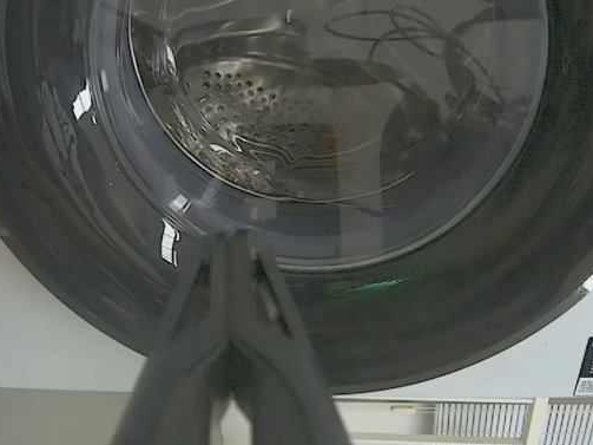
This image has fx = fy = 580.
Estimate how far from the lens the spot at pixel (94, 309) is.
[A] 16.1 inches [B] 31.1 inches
A
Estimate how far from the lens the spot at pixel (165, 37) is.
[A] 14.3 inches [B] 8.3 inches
A
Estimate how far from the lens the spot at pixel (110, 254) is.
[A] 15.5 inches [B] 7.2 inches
A
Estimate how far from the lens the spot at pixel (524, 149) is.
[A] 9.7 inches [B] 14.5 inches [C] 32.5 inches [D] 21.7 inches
B
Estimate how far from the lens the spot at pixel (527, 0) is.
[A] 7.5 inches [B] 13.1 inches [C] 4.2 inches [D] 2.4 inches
B
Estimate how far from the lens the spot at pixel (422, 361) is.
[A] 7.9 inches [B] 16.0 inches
B
